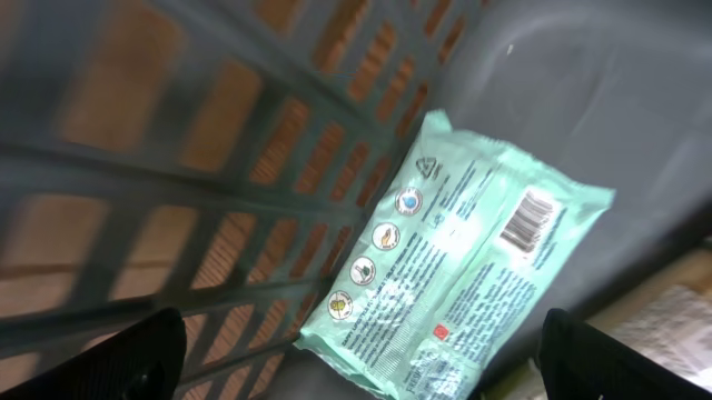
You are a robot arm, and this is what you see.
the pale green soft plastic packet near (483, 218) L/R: Right
